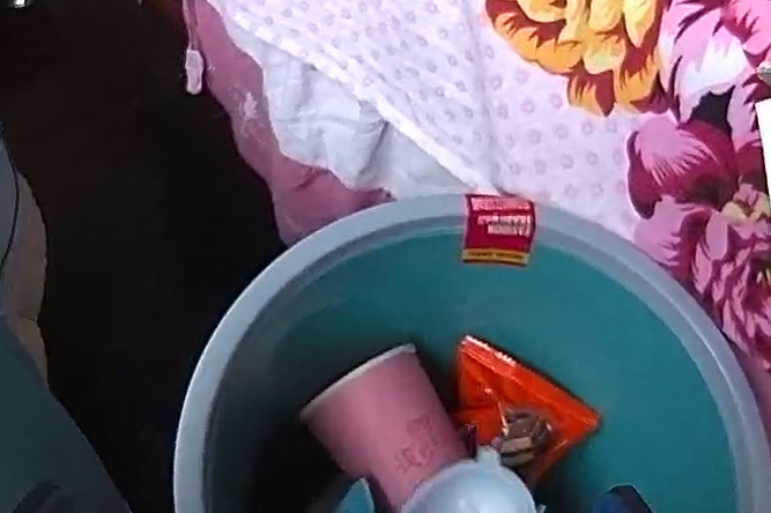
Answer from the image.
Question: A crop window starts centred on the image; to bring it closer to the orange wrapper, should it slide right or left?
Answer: Right.

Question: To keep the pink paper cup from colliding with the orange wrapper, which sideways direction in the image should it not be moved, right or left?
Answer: Right.

